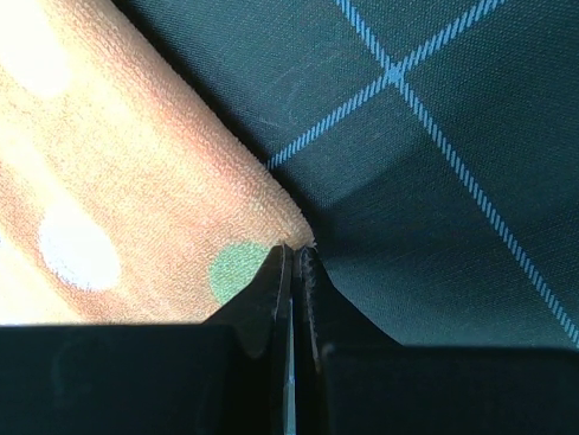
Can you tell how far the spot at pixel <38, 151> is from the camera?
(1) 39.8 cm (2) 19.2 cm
(2)
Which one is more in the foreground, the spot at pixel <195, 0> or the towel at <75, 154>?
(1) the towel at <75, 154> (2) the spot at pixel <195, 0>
(2)
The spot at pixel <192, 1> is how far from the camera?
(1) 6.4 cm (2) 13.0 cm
(2)
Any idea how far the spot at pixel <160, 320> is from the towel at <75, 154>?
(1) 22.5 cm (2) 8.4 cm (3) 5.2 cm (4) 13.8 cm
(2)
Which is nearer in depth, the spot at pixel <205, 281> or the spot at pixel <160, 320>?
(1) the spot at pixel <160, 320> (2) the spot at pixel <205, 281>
(2)
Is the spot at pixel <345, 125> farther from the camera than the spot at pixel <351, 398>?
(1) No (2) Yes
(2)
